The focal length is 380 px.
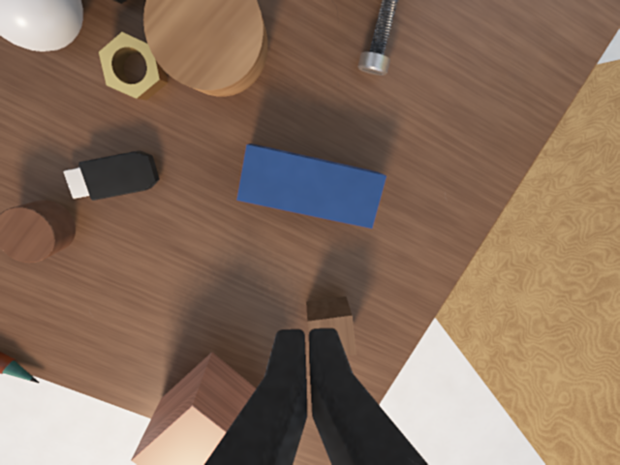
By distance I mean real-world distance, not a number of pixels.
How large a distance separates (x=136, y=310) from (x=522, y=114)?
0.820 feet

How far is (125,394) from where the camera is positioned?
24.3 cm

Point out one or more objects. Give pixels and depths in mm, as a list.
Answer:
- block (310, 186): 193 mm
- cylinder (207, 43): 162 mm
- nut (117, 60): 185 mm
- cube (333, 318): 207 mm
- plug (112, 175): 196 mm
- ball (41, 22): 158 mm

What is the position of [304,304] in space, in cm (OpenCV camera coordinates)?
(-0.3, 4.4, 23.2)

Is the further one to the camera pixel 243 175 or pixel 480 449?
pixel 480 449

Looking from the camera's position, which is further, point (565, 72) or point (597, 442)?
point (597, 442)

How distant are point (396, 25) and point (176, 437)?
0.24 meters

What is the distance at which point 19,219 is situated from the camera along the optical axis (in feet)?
0.63

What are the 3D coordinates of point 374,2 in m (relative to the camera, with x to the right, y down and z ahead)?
(0.032, -0.116, 0.190)

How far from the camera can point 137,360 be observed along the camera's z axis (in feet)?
0.78

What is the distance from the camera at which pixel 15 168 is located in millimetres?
204

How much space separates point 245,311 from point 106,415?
1.31m

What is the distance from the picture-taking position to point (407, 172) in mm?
213

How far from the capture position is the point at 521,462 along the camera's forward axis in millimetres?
1360

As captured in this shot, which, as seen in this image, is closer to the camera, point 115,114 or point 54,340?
point 115,114

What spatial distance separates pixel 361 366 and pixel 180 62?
20.2 cm

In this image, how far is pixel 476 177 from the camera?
0.21 metres

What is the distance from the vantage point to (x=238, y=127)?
0.666 ft
